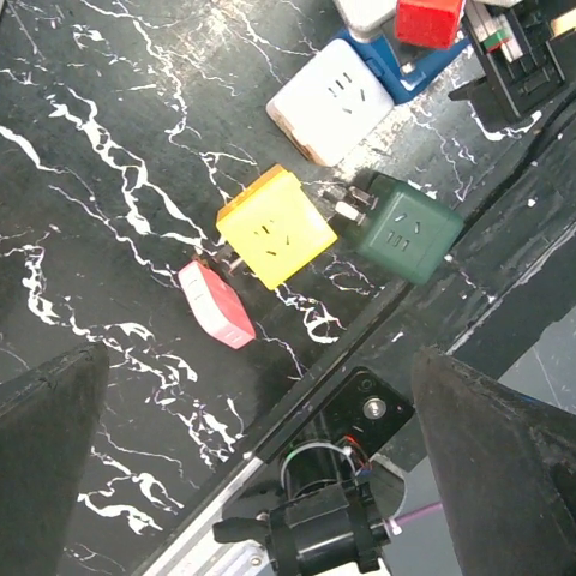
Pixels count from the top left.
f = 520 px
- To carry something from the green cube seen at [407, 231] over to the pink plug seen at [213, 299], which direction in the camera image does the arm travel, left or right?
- Left.
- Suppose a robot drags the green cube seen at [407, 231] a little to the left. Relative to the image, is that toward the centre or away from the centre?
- Toward the centre.
